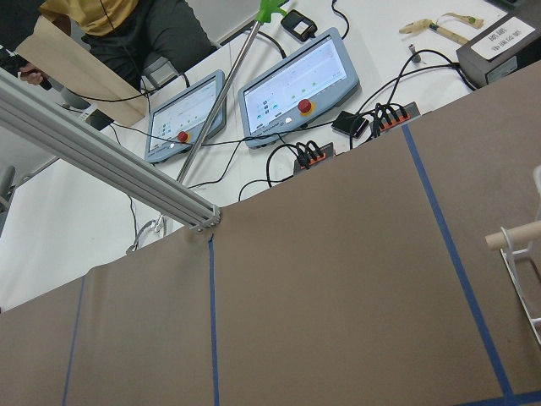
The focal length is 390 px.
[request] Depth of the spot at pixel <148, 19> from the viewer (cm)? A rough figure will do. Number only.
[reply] 143
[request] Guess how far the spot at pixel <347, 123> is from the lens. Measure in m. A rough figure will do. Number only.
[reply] 0.81
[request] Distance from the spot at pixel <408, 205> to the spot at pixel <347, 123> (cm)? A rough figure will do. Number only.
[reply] 30
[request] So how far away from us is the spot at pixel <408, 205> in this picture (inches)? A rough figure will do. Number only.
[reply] 22
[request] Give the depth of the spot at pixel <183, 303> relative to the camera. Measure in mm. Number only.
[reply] 726
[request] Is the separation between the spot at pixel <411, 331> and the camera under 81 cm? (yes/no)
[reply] Yes.
